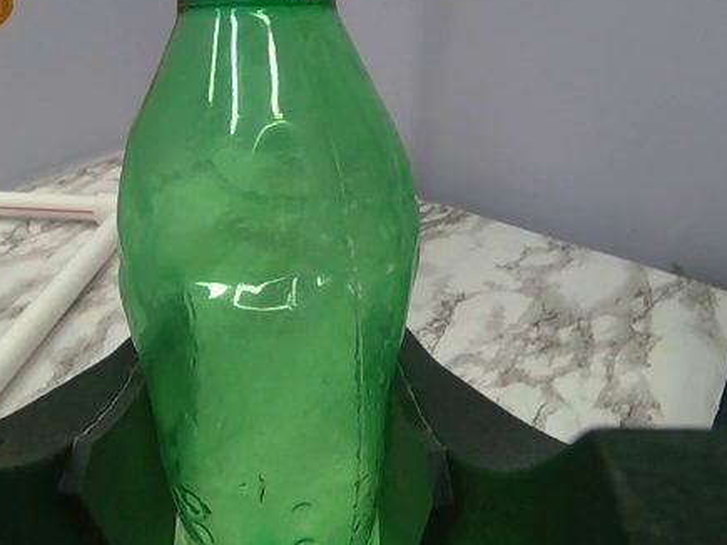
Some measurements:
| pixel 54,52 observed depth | 72.2 cm |
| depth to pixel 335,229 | 9.5 cm |
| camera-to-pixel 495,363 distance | 51.1 cm |
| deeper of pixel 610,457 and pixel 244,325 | pixel 244,325 |
